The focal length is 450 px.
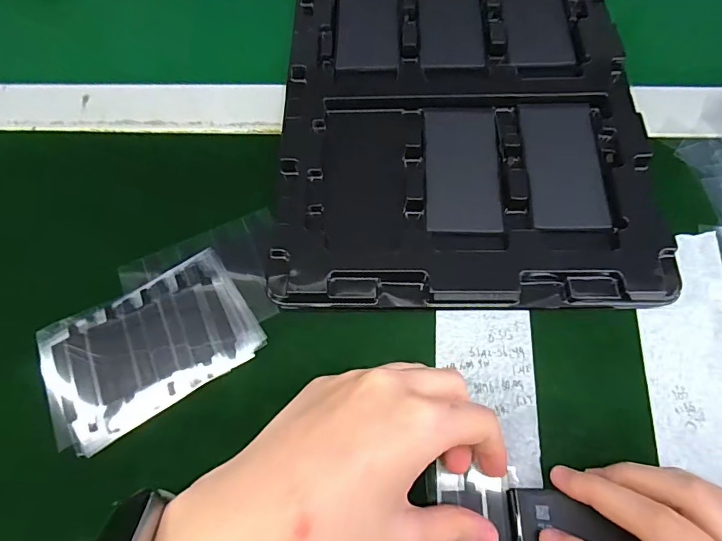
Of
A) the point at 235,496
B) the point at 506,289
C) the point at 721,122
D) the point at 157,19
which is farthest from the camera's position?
the point at 157,19

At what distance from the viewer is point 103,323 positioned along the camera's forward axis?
263 mm

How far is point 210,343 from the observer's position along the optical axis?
0.25 meters

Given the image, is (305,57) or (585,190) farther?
(305,57)

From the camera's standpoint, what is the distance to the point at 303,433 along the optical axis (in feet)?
0.59

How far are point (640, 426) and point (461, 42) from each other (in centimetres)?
26.3

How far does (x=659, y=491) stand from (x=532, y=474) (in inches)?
2.09

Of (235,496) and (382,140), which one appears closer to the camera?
(235,496)

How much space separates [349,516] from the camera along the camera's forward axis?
0.16m

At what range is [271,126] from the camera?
1.016ft

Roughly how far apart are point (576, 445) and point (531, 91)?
0.701ft

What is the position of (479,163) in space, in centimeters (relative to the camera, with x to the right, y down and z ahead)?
(7.2, -6.5, 27.2)

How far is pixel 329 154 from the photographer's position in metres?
0.28

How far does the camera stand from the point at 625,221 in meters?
0.24

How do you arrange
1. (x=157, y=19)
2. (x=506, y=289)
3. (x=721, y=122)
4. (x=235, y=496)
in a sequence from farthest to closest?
1. (x=157, y=19)
2. (x=721, y=122)
3. (x=506, y=289)
4. (x=235, y=496)

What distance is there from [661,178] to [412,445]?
22.1 cm

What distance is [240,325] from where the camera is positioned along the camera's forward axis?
10.12 inches

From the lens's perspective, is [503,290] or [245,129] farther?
[245,129]

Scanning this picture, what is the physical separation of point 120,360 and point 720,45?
2.148ft

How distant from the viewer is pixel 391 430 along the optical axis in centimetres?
17.2

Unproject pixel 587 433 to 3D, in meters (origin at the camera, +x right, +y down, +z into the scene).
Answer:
(0.113, 0.081, 0.222)

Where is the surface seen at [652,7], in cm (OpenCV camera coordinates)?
(30.6, -27.6, 46.6)
